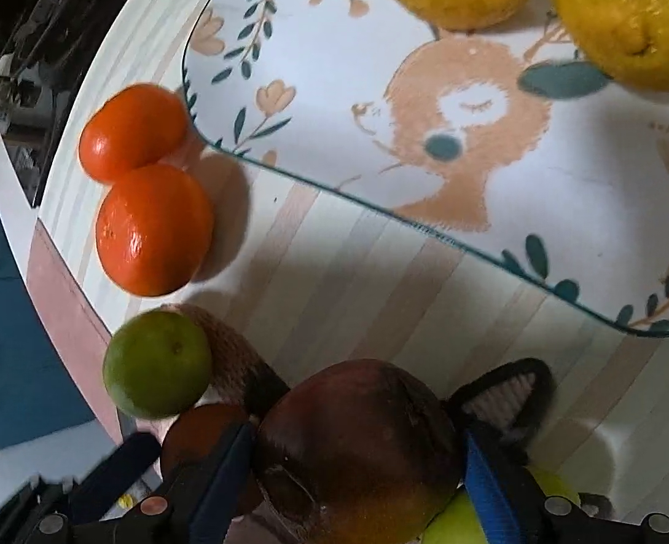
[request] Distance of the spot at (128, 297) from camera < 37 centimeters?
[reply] Yes.
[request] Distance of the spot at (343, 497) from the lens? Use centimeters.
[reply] Roughly 8.7 centimeters.
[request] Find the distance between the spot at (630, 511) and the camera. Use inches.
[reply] Roughly 3.8 inches.
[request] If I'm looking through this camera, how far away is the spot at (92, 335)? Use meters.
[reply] Roughly 0.251 meters.
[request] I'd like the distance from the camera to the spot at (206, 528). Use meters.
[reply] Roughly 0.067 meters.
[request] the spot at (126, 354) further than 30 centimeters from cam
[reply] No.
